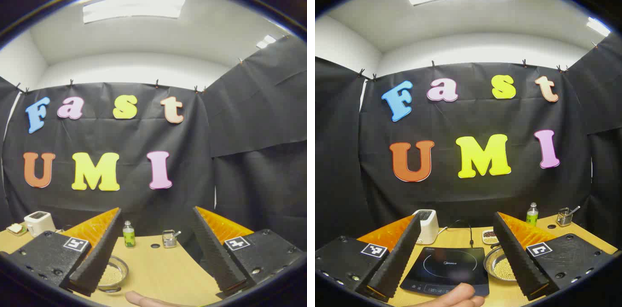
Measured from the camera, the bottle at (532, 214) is sixty-two centimetres away.
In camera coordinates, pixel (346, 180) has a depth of sixty-eight centimetres.
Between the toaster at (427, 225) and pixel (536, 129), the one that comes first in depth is the toaster at (427, 225).
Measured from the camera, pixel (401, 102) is ninety-three centimetres away.
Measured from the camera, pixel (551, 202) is eighty-four centimetres away.
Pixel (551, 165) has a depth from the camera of eighty-nine centimetres.
